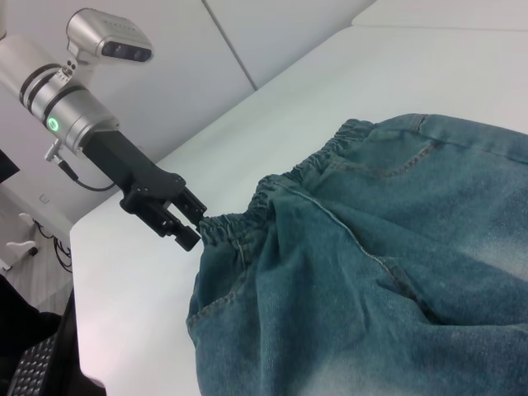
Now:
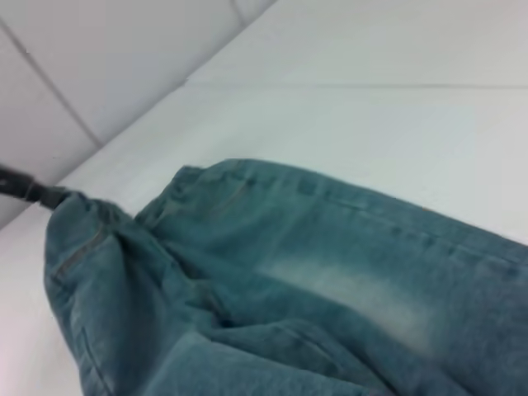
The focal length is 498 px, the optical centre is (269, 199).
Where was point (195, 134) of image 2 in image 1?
[360, 84]
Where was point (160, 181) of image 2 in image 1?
[319, 133]
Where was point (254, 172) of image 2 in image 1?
[444, 131]
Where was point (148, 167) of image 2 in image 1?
[305, 117]
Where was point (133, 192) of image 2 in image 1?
[289, 144]
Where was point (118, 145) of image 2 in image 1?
[270, 93]
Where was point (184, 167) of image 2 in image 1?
[350, 120]
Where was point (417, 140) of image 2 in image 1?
out of view
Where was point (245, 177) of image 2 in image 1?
[431, 136]
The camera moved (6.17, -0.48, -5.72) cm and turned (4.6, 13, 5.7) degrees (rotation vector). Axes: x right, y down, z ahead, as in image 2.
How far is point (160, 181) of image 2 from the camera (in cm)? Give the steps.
In image 1: (319, 133)
Lens distortion: small
With the camera's turn undone = (319, 133) rotated by (-4.6, -13, -5.7) degrees = (201, 174)
Shift in x = 201 - 160 = 41 px
Pixels from centre = 201 - 269 = -68 px
Depth = (focal length · move right - pixels from centre · move ahead) / shift = (498 · 6.17 - (-68) · (-5.72)) / 41 = (3072.66 - 388.96) / 41 = 2683.7 / 41 = 65.5 cm
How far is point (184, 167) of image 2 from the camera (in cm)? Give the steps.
In image 1: (350, 120)
Lens distortion: small
With the camera's turn undone = (350, 120) rotated by (-4.6, -13, -5.7) degrees = (230, 159)
Shift in x = 230 - 184 = 46 px
Pixels from centre = 230 - 269 = -39 px
Depth = (focal length · move right - pixels from centre · move ahead) / shift = (498 · 6.17 - (-39) · (-5.72)) / 46 = (3072.66 - 223.08) / 46 = 2849.58 / 46 = 61.9 cm
